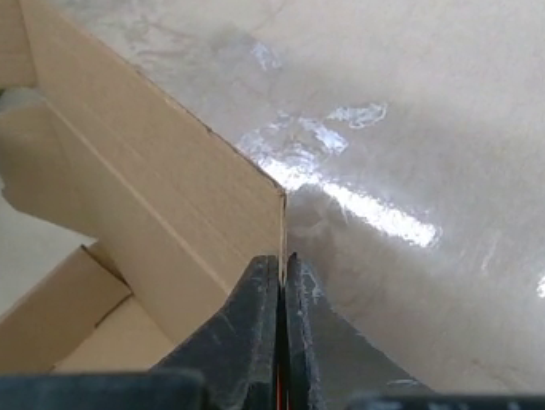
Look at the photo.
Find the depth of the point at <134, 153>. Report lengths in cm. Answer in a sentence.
In this image, the depth of the point at <134, 153> is roughly 20.3cm.
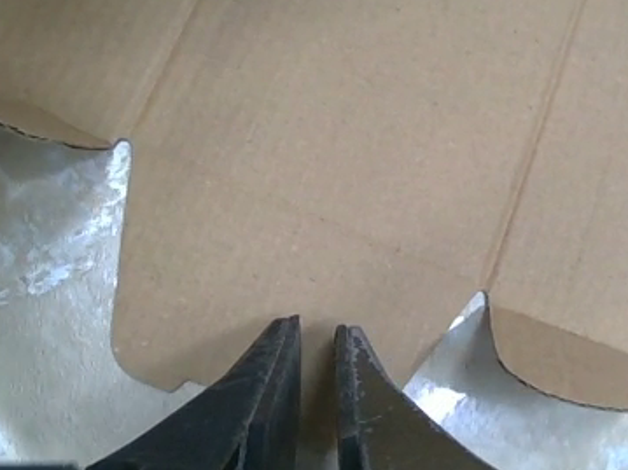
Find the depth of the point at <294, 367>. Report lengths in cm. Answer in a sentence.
In this image, the depth of the point at <294, 367> is roughly 14.0cm.
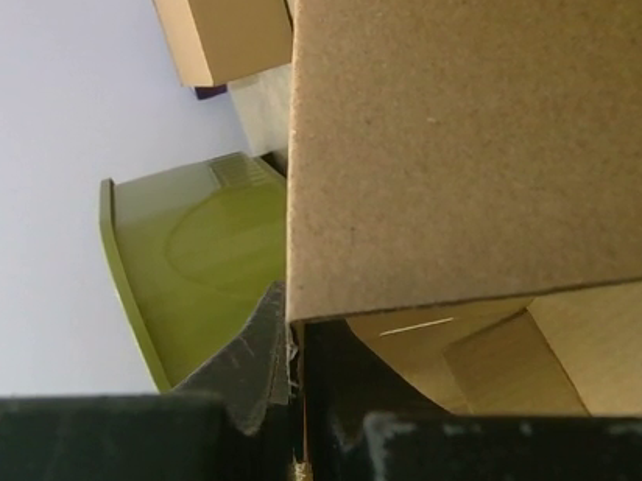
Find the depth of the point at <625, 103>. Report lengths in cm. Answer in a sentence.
In this image, the depth of the point at <625, 103> is roughly 9.0cm.
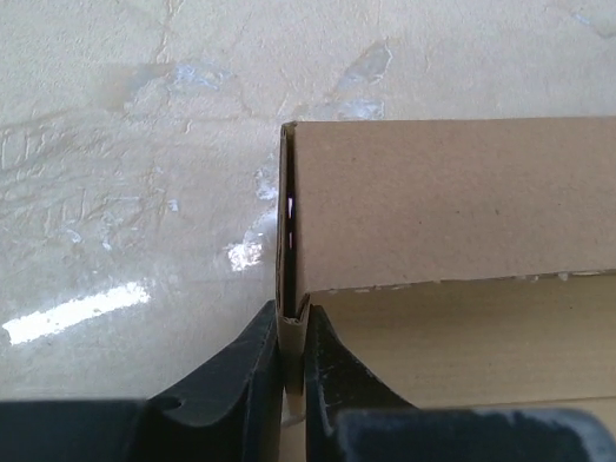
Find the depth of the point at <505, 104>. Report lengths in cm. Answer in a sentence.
In this image, the depth of the point at <505, 104> is roughly 21.5cm.
